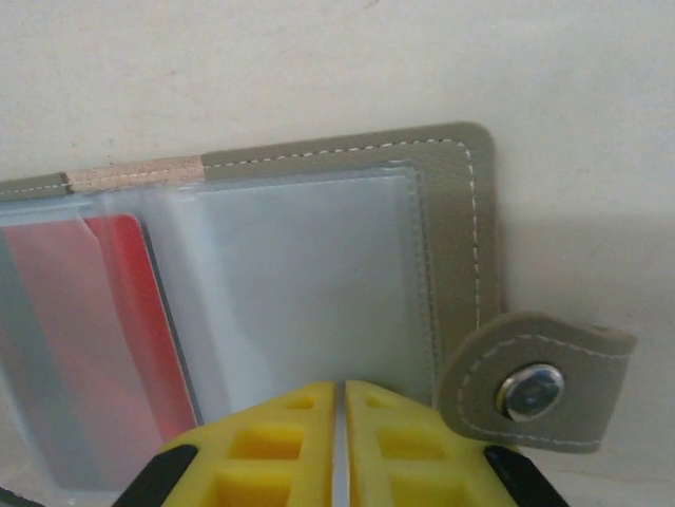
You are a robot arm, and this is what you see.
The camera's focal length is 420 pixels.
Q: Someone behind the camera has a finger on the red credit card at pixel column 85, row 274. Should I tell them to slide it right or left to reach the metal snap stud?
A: Right
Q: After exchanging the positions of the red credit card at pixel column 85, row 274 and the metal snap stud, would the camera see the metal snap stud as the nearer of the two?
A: No
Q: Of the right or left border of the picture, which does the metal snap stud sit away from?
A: Left
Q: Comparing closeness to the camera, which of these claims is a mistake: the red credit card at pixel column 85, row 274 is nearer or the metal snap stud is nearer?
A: The red credit card is nearer
